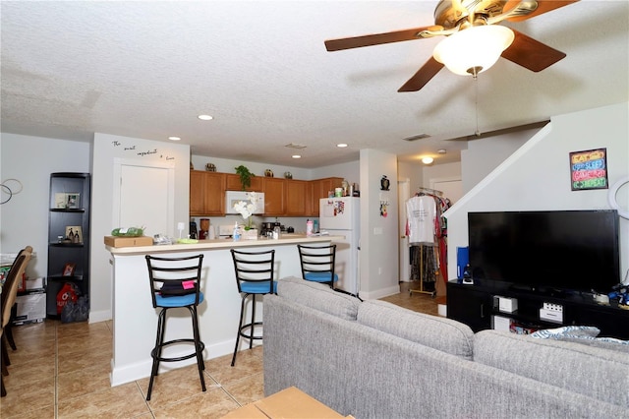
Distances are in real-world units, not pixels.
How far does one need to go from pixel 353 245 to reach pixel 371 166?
4.41 feet

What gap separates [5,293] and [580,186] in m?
5.41

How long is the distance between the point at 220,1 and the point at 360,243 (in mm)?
4195

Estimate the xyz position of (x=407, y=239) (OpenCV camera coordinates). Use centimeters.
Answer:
(175, 57, 603)

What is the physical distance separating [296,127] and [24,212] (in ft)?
12.6

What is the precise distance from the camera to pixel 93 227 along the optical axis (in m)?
4.13

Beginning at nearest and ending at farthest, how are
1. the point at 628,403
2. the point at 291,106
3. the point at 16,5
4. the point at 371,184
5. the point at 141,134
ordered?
the point at 628,403 → the point at 16,5 → the point at 291,106 → the point at 141,134 → the point at 371,184

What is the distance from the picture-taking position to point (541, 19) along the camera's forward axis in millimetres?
1849

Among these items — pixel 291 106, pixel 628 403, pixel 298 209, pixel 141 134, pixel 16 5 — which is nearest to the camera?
pixel 628 403

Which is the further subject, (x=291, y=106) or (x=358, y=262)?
(x=358, y=262)

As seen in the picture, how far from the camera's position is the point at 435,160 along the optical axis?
6.34 m

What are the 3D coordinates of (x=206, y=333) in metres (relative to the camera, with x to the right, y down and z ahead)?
(-1.00, 1.16, 2.97)

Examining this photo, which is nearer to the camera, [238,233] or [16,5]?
[16,5]

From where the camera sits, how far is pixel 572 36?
2.04m

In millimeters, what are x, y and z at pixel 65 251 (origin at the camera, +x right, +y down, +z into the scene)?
(-3431, 575, 4395)

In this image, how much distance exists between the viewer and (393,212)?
18.6 ft

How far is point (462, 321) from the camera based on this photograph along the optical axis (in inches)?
138

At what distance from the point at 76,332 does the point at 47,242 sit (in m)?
1.52

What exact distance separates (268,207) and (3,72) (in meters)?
4.19

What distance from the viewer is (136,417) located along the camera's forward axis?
210 cm

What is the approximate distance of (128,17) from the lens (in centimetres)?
178

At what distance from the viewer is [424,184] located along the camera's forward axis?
6.96m
